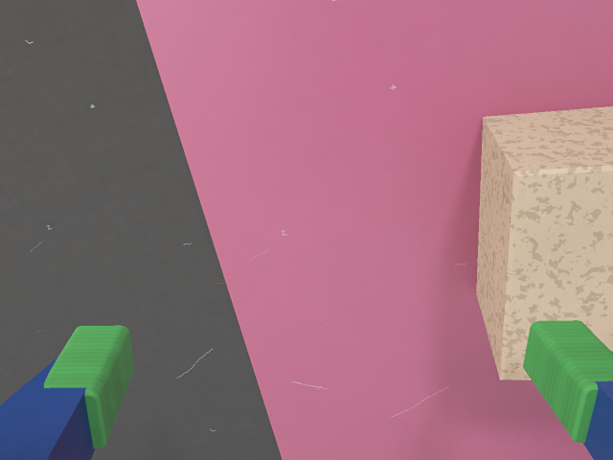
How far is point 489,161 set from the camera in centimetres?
13.9

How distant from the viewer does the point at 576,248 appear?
0.392ft

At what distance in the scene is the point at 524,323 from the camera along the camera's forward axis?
13.0 cm

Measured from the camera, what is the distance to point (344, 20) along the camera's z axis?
13.9 cm

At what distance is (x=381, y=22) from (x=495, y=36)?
0.028 metres

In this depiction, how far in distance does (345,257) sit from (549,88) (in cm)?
7.2

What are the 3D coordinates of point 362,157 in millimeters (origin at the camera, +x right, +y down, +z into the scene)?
(16, -20, 156)

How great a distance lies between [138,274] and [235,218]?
0.042 meters

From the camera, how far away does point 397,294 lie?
0.176 m

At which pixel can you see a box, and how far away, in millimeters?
(586,231), 117 millimeters

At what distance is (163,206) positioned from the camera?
0.170 m

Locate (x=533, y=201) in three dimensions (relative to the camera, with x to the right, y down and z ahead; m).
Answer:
(0.046, -0.006, 0.115)

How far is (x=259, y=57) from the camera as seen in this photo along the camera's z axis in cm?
14.5

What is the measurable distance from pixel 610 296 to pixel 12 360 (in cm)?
20.3

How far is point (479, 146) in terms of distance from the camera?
15.1 cm
